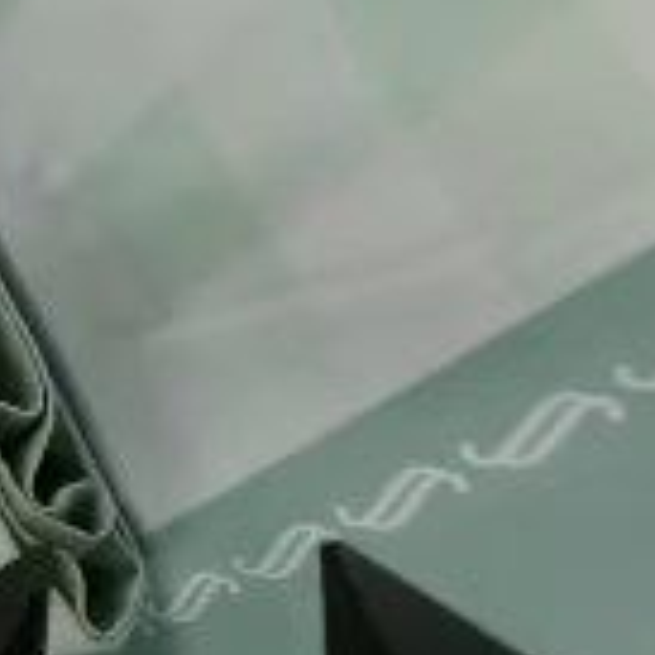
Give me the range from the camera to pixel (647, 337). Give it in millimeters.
208 millimeters
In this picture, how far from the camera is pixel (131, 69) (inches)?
10.1 inches
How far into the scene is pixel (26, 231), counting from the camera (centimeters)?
28.5 centimeters
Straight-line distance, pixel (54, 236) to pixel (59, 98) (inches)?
1.4 inches
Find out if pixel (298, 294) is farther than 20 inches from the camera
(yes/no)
no
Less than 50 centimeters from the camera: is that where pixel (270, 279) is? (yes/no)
yes
